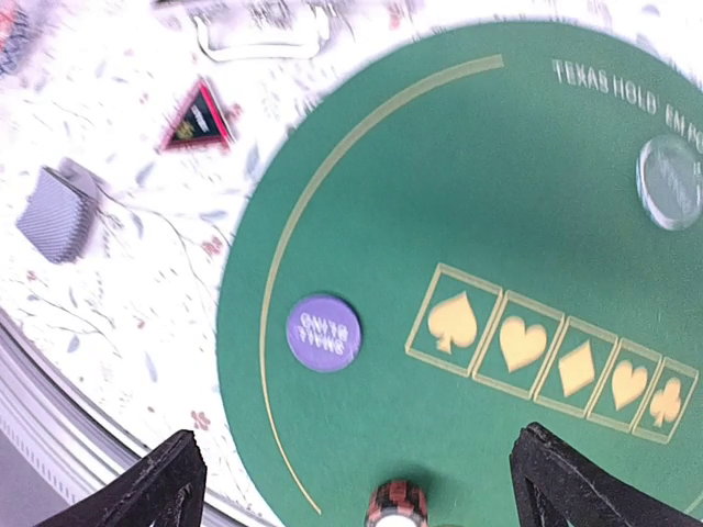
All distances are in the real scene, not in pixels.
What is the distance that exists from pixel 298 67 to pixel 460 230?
0.513 ft

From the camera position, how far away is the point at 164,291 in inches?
9.93

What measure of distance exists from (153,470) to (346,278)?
170 mm

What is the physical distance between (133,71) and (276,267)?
224 millimetres

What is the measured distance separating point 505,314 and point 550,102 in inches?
5.56

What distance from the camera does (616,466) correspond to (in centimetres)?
19.7

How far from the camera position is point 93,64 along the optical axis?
0.271m

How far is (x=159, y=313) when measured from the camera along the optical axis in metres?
0.253

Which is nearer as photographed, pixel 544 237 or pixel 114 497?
pixel 114 497

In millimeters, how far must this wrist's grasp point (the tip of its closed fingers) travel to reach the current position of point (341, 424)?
147

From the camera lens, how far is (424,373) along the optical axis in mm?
221

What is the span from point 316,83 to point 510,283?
18.0 cm

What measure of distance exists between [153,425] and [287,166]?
231mm

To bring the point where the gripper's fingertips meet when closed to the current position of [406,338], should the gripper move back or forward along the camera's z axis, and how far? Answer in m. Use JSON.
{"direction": "forward", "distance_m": 0.129}

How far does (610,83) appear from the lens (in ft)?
0.654

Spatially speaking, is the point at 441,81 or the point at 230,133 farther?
the point at 230,133

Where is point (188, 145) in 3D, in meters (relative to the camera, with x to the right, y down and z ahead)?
(-0.119, -0.083, 0.244)

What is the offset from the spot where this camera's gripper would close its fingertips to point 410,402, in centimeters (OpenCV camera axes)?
(3.4, 3.6, 12.9)

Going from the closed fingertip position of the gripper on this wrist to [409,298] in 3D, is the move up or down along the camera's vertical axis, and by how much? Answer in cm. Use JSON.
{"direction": "up", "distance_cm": 3.0}

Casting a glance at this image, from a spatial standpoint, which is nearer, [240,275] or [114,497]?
[114,497]

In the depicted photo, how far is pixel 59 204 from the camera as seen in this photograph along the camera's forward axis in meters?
0.239

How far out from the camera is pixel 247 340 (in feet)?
0.786

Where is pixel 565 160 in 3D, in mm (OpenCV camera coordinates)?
(134, -64, 206)

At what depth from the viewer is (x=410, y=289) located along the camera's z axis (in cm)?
22.3

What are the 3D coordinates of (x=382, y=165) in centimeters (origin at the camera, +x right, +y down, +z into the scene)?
(1.8, -5.9, 22.5)
